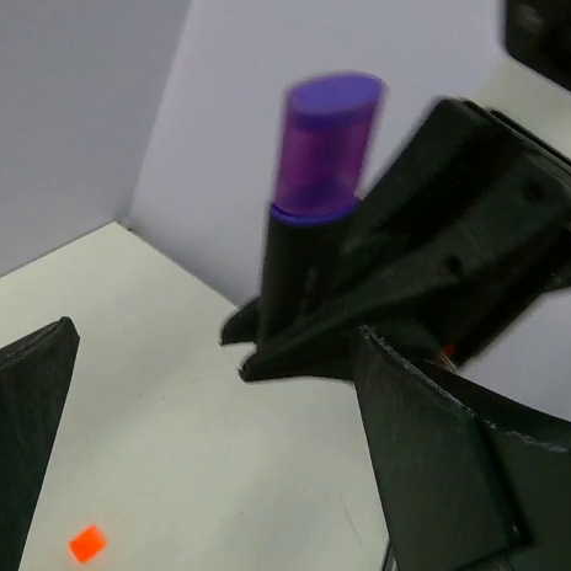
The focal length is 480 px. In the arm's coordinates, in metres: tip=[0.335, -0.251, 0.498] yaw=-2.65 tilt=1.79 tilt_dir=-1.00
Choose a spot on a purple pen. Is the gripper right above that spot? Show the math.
Purple pen: at (330, 112)
Spot straight below the gripper: (212, 335)
Offset right in the image ≈ 0.003 m
Offset up in the image ≈ -0.001 m
Image right, in the arm's axes = (cos(yaw), sin(yaw)) = (cos(-2.65), sin(-2.65)) = (-0.882, -0.472)
Image up, in the arm's axes = (-sin(yaw), cos(yaw)) = (0.472, -0.882)
Move = offset right × image right + offset up × image up = 0.003 × (-0.882, -0.472) + (-0.001) × (0.472, -0.882) = (-0.003, -0.001) m
New position = tip + move = (0.335, -0.251) + (-0.003, -0.001) = (0.332, -0.252) m
Distance to move = √((-0.003)² + (-0.001)²) = 0.003 m
Lined up (within 0.02 m)? 0.003 < 0.02, so yes
